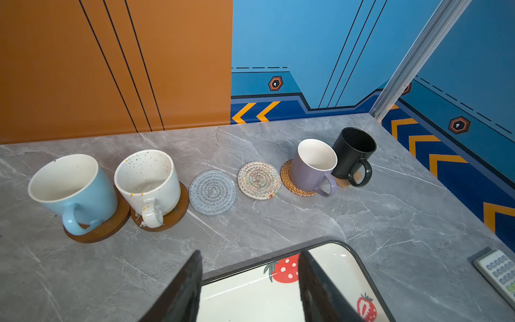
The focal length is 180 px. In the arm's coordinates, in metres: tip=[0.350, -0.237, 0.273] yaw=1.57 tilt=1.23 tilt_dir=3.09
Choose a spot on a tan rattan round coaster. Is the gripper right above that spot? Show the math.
Tan rattan round coaster: at (288, 181)
Spot straight below the gripper: (227, 314)
Gap right in the picture ≈ 0.132 m
Gap up in the picture ≈ 0.239 m
Picture right, in the arm's axes = (cos(yaw), sin(yaw)) = (cos(1.57), sin(1.57)) = (0.001, 1.000)
Picture up, in the arm's axes = (-sin(yaw), cos(yaw)) = (-1.000, 0.001)
Move = gap right · picture right + gap up · picture up = 0.132 · (0.001, 1.000) + 0.239 · (-1.000, 0.001) = (-0.239, 0.132) m
Target = tip + move = (0.350, -0.237) + (-0.239, 0.132) = (0.111, -0.105) m
Distance to move = √((-0.239)² + 0.132²) = 0.273 m
Lined up (within 0.02 m)? 0.273 ≥ 0.02, so no
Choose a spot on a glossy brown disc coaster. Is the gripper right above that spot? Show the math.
Glossy brown disc coaster: at (97, 231)
Spot straight below the gripper: (227, 314)
Gap right in the picture ≈ -0.240 m
Gap up in the picture ≈ 0.109 m
Picture right, in the arm's axes = (cos(yaw), sin(yaw)) = (cos(1.57), sin(1.57)) = (0.001, 1.000)
Picture up, in the arm's axes = (-sin(yaw), cos(yaw)) = (-1.000, 0.001)
Move = gap right · picture right + gap up · picture up = -0.240 · (0.001, 1.000) + 0.109 · (-1.000, 0.001) = (-0.109, -0.240) m
Target = tip + move = (0.350, -0.237) + (-0.109, -0.240) = (0.241, -0.477) m
Distance to move = √((-0.109)² + (-0.240)²) = 0.264 m
Lined up (within 0.02 m)? 0.264 ≥ 0.02, so no
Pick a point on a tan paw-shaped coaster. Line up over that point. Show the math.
Tan paw-shaped coaster: at (343, 182)
Spot straight below the gripper: (227, 314)
Gap right in the picture ≈ 0.277 m
Gap up in the picture ≈ 0.243 m
Picture right, in the arm's axes = (cos(yaw), sin(yaw)) = (cos(1.57), sin(1.57)) = (0.001, 1.000)
Picture up, in the arm's axes = (-sin(yaw), cos(yaw)) = (-1.000, 0.001)
Move = gap right · picture right + gap up · picture up = 0.277 · (0.001, 1.000) + 0.243 · (-1.000, 0.001) = (-0.243, 0.277) m
Target = tip + move = (0.350, -0.237) + (-0.243, 0.277) = (0.107, 0.040) m
Distance to move = √((-0.243)² + 0.277²) = 0.368 m
Lined up already (within 0.02 m)? 0.368 ≥ 0.02, so no
